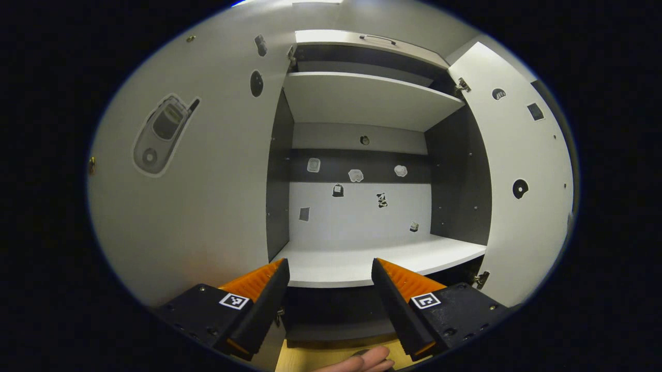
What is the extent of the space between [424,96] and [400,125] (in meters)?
0.189

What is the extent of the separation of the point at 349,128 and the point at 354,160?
0.127m

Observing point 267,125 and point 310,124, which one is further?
point 310,124

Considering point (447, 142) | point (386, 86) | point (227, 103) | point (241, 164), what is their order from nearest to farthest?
point (227, 103) < point (241, 164) < point (386, 86) < point (447, 142)

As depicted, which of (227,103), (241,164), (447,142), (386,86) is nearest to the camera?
(227,103)

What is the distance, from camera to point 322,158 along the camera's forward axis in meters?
0.503

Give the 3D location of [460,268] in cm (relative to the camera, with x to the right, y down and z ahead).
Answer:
(36.9, 25.7, 31.0)

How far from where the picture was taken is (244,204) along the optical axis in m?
0.158

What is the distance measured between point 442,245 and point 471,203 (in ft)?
0.487

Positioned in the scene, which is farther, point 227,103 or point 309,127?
point 309,127

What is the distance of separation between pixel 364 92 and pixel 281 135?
0.783 ft

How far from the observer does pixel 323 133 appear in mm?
508

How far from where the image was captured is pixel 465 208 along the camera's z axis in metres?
0.339

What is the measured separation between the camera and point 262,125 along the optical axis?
18.8 cm

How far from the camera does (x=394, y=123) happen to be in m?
0.488

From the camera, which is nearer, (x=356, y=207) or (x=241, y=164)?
(x=241, y=164)

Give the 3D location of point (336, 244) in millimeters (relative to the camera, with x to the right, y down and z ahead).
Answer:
(18, 183, 459)

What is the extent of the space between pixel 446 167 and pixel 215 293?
585 millimetres

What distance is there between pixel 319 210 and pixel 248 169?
35.6 centimetres

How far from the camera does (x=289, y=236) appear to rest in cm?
49.7

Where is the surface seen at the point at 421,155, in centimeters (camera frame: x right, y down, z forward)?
(32.2, -13.9, 51.3)

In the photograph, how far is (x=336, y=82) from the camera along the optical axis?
30.3 cm

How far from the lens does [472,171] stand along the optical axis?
31.1 cm
